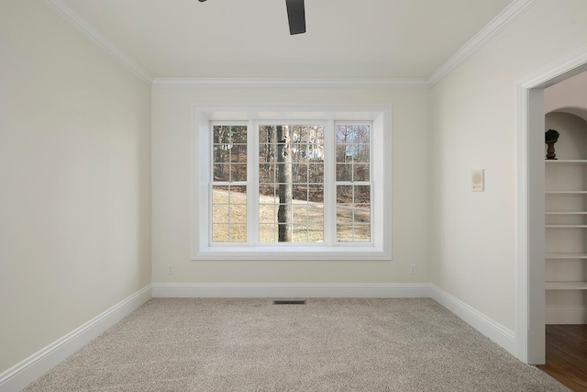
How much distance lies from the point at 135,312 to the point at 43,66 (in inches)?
98.9

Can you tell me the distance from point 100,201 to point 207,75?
6.28 ft

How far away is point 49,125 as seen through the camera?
2.37m

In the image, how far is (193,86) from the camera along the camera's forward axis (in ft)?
13.2

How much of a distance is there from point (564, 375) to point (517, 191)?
1.34 m

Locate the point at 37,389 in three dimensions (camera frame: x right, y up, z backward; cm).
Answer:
(-169, -127, -212)

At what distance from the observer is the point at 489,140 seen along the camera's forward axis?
2895 millimetres

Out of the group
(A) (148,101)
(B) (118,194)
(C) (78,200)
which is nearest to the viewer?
(C) (78,200)

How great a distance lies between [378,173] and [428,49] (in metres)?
1.60

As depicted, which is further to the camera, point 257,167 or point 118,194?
point 257,167

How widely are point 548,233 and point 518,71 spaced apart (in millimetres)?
1706

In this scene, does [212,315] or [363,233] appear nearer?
[212,315]

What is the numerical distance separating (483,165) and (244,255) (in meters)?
2.79

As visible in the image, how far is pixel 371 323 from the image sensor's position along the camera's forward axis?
321 cm

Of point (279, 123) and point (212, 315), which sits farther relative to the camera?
point (279, 123)

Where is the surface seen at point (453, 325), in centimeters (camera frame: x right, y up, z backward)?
(156, -126, -316)

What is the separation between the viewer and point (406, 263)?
406 centimetres

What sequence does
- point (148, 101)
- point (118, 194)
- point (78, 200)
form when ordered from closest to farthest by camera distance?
point (78, 200), point (118, 194), point (148, 101)

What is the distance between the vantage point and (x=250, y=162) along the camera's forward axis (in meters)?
4.43

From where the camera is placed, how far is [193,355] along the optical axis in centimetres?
256

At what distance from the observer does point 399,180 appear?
4.05m

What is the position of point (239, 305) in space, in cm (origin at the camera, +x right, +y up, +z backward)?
(-62, -127, -375)

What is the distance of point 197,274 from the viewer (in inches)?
159
